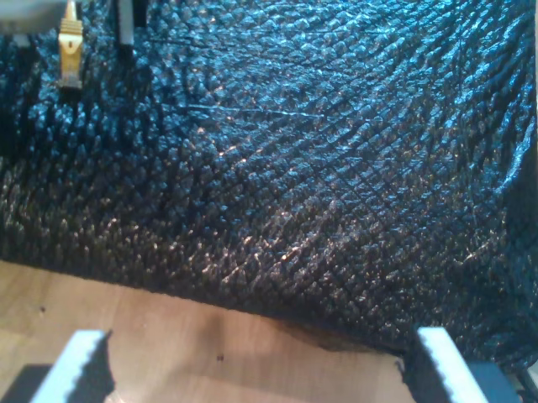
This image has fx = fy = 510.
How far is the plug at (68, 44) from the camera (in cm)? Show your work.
Actual size ≈ 1.2 cm
Opposite edges: (59, 44), (81, 44)
Size in pixels = 81 - 59 = 22 px
Depth = focal length · actual size / size in pixels = 510 · 1.2 / 22 = 27.8 cm
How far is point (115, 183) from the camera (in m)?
0.25
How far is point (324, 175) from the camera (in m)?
0.26
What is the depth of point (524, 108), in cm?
31.3
